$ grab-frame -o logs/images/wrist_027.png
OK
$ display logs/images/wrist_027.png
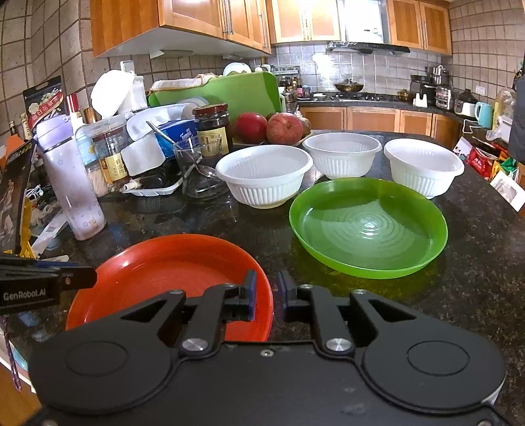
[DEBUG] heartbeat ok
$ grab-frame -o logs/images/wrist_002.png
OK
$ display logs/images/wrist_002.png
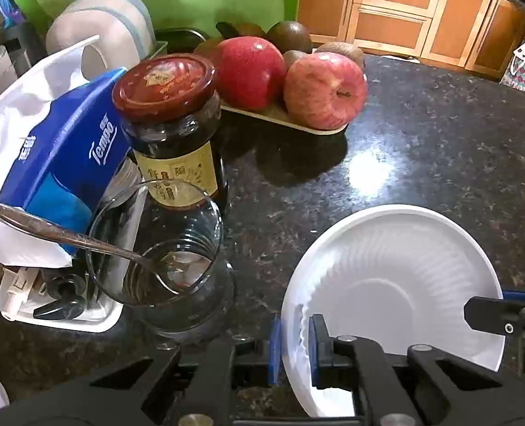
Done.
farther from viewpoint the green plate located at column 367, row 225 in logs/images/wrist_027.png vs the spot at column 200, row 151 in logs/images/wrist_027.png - The spot at column 200, row 151 in logs/images/wrist_027.png
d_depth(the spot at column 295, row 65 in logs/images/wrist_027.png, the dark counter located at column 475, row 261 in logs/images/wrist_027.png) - 93.5 in
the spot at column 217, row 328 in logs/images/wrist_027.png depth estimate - 2.4 in
